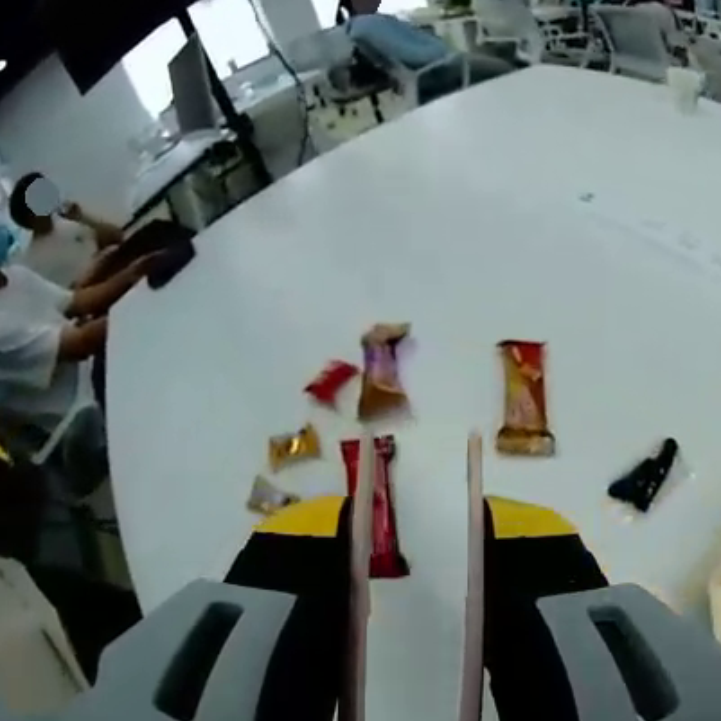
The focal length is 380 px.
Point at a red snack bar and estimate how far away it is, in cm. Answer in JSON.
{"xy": [331, 380], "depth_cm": 28.6}
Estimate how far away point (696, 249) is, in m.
0.294
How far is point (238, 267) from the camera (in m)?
0.465
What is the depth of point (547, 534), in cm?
8.1
